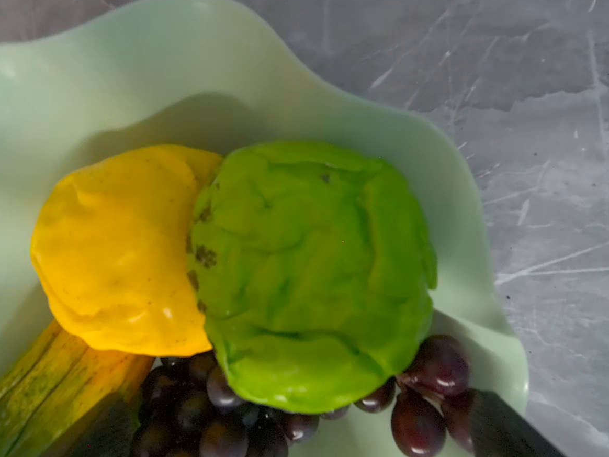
Input: Slicing the image top to bottom at a point between the green fruit at (312, 256) and the yellow fruit at (109, 237), would the green fruit at (312, 256) be in the right or left half?
Output: right
Input: If this photo were printed on clear film and viewed from the back, would the green fruit at (312, 256) be on the right or left of the yellow fruit at (109, 237)?
Output: left
